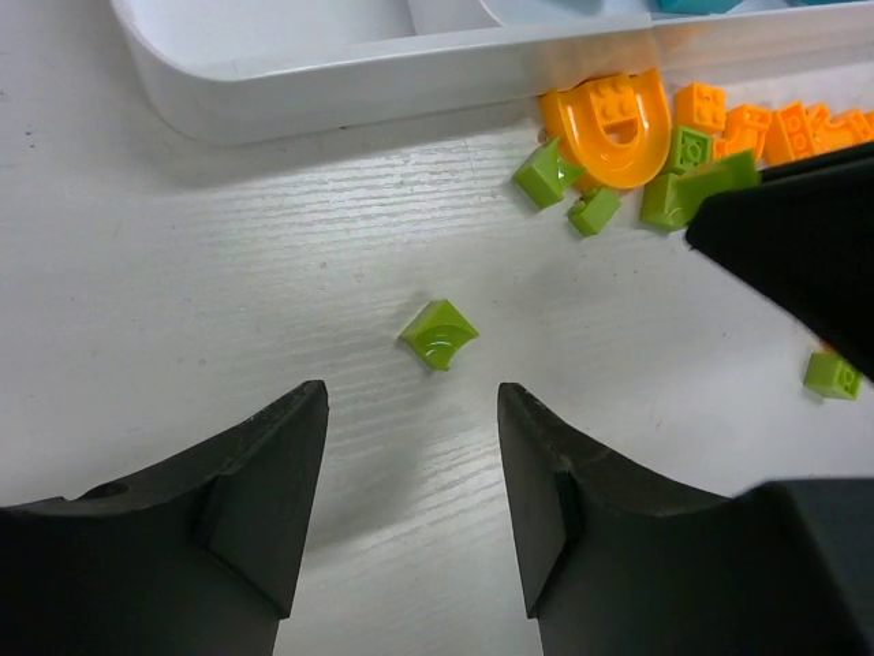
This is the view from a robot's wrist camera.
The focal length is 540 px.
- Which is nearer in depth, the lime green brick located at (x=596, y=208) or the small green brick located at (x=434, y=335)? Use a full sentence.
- Measured from the camera, the closer of the lime green brick located at (x=596, y=208) and the small green brick located at (x=434, y=335) is the small green brick.
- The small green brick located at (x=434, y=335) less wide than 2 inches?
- Yes
